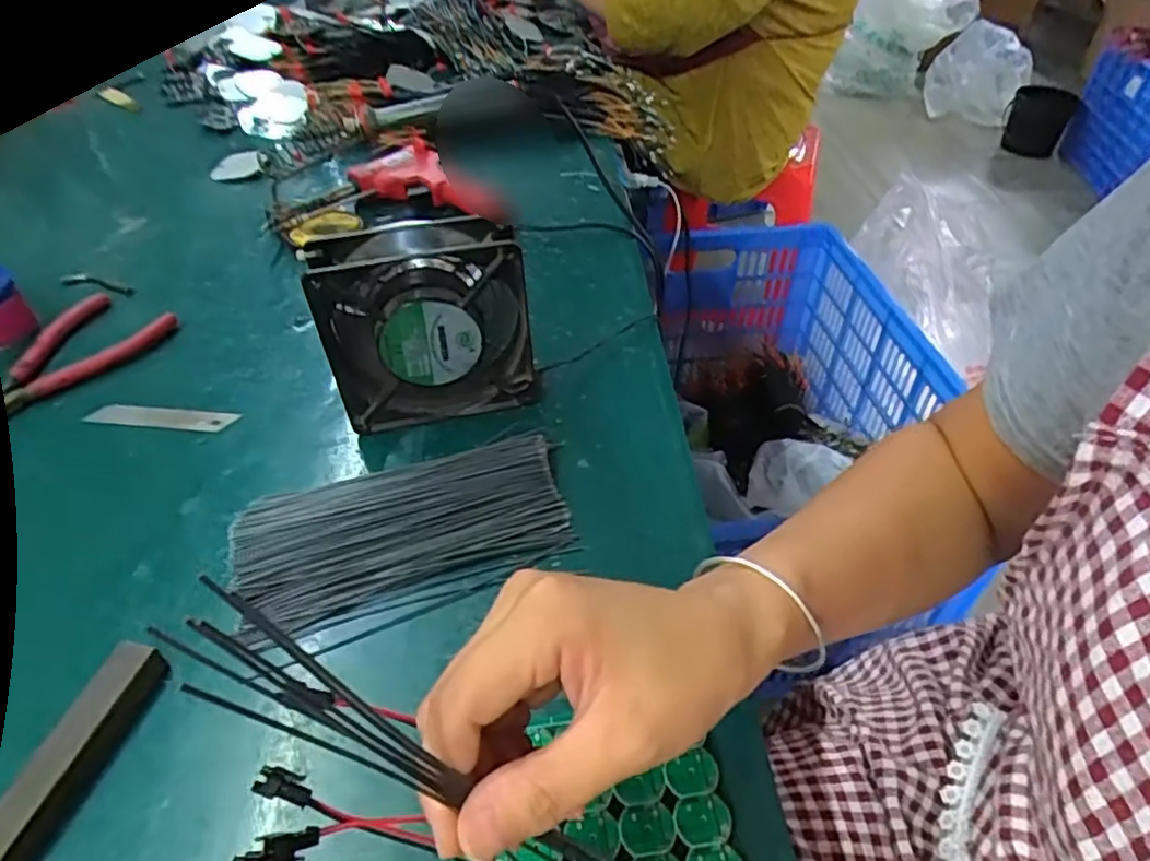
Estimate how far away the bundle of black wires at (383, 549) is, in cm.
39.2
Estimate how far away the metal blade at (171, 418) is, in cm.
47.2
